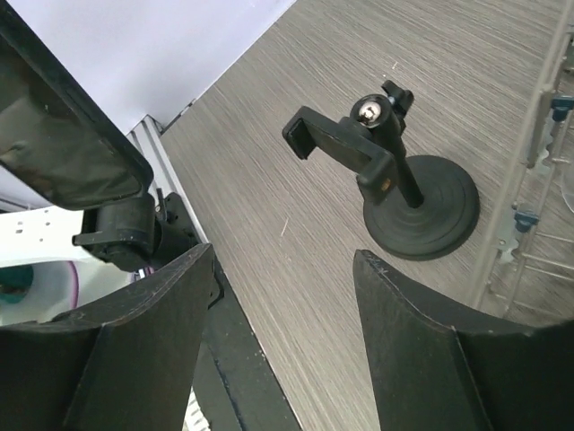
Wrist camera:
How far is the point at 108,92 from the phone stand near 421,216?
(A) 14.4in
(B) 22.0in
B
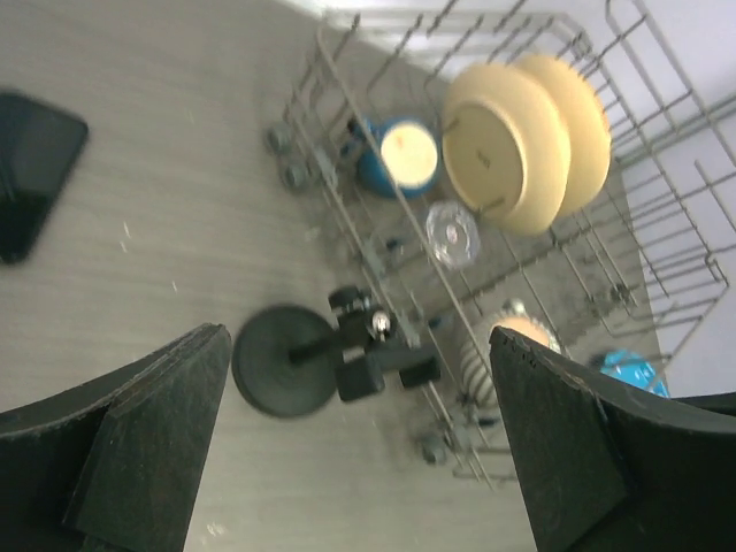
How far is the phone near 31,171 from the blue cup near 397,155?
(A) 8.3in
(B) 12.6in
B
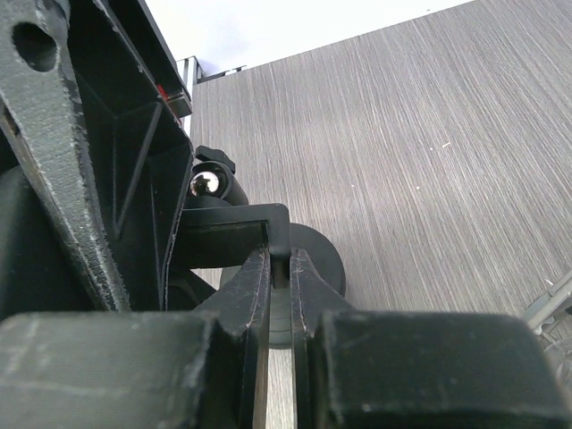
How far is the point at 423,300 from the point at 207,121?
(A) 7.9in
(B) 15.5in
B
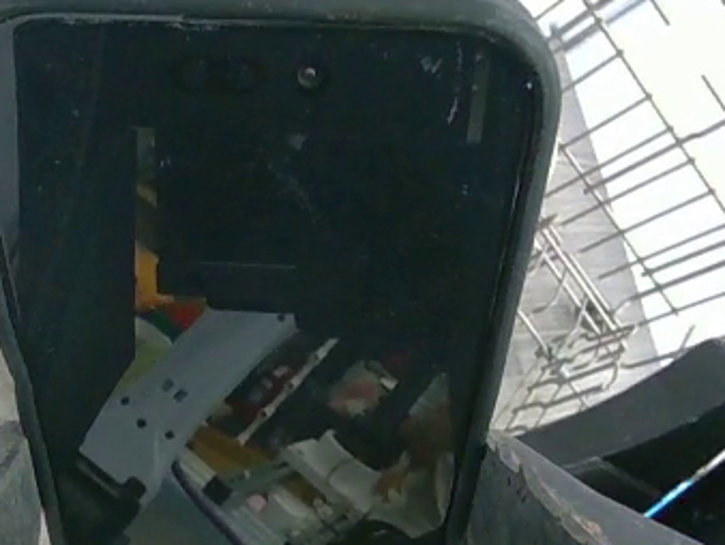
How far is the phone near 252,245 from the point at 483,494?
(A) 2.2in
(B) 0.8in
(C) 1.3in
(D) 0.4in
A
